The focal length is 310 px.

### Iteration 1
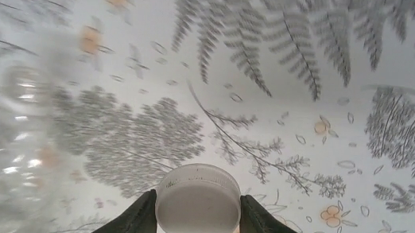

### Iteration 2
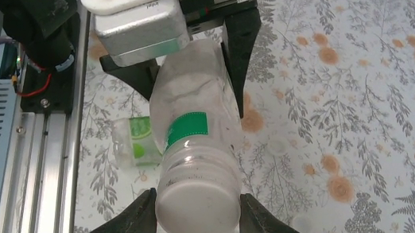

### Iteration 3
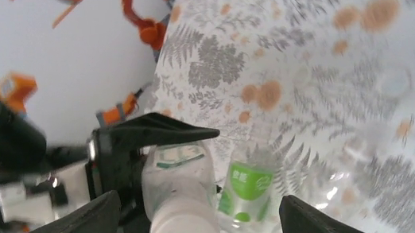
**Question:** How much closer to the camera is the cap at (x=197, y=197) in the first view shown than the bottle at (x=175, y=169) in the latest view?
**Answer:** 108 mm

